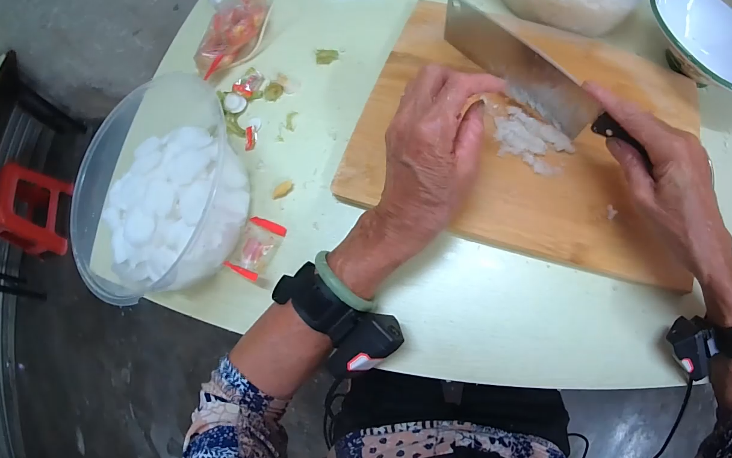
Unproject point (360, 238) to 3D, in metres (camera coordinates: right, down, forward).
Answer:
(-0.005, 0.008, 0.293)

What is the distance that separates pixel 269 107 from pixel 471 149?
0.26 metres

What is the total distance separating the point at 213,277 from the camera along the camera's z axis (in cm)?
37.5

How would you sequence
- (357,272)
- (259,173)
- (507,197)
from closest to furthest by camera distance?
(357,272), (507,197), (259,173)

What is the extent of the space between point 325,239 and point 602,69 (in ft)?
1.18

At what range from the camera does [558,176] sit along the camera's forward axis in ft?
1.02

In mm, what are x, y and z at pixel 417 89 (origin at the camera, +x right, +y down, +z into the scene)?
(37, -105, 265)

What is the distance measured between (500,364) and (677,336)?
16.3cm

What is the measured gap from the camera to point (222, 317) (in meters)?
0.36

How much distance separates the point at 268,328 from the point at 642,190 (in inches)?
12.69

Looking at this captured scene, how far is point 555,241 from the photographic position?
297mm

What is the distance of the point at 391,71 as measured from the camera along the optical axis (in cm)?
38.0

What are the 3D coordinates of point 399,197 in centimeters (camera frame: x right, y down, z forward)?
(2.5, -2.4, 27.8)

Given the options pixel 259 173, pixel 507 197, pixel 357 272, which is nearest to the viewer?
pixel 357 272

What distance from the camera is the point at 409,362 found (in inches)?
12.52

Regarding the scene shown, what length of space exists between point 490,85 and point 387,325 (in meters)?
0.20

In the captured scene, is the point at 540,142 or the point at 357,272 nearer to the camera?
the point at 357,272

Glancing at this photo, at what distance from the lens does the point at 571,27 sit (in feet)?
1.14

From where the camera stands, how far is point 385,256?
0.28 metres

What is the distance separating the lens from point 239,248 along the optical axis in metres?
0.37

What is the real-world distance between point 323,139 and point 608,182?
0.977 feet
